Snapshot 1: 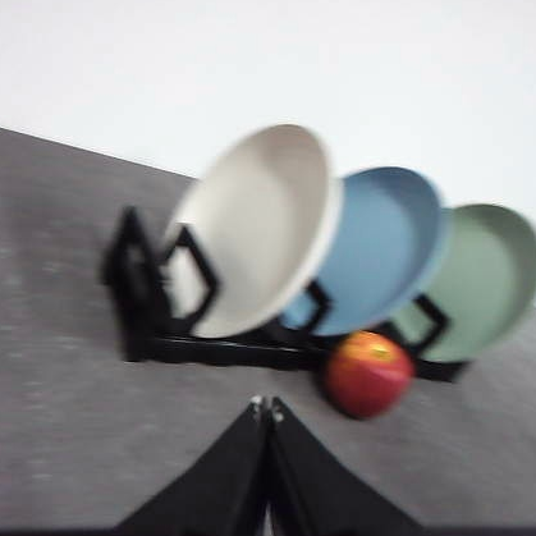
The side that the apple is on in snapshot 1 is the right.
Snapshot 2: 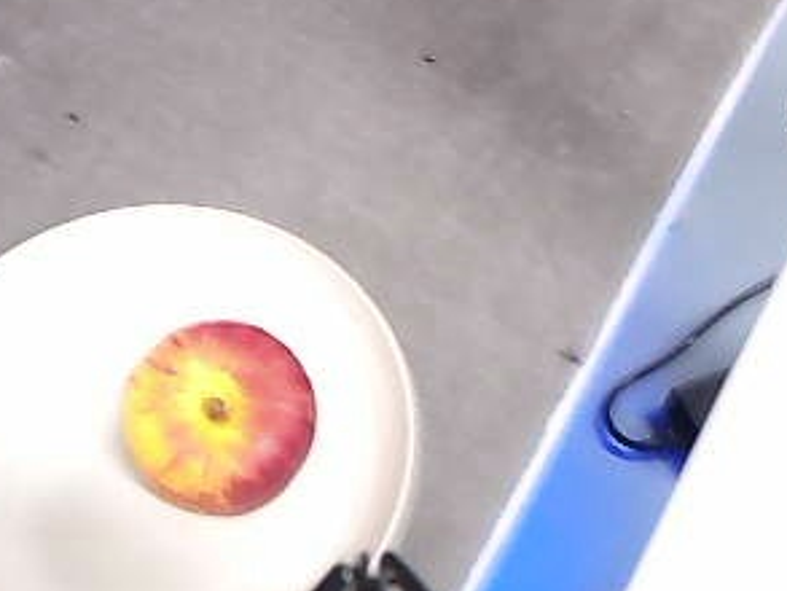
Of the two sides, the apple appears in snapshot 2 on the left.
